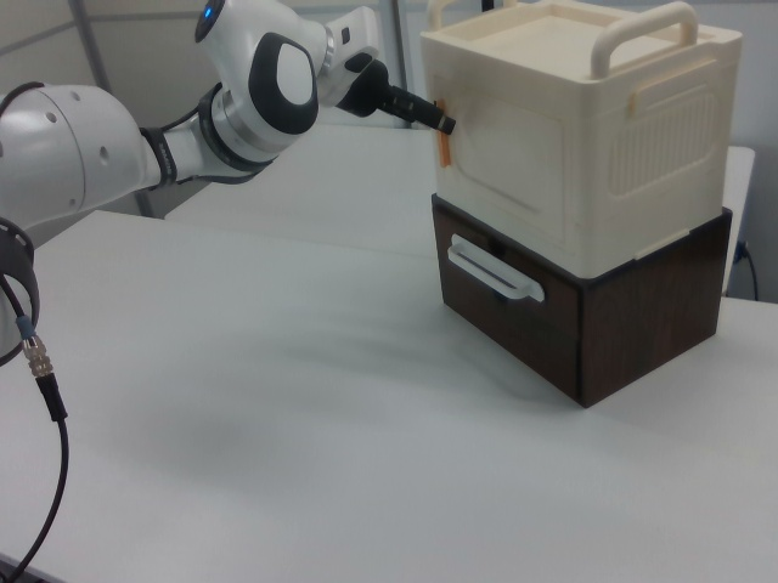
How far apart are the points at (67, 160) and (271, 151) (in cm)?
26.8
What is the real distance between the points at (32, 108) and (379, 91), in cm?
44.0
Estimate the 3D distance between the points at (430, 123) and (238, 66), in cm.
27.2
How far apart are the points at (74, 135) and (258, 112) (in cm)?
21.6
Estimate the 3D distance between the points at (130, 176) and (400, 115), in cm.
41.3
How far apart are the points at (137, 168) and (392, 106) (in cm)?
38.0
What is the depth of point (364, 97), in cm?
91.5
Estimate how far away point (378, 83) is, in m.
0.917
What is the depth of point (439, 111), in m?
0.951
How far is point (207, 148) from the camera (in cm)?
84.1
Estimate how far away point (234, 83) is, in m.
0.787
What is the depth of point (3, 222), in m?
0.558
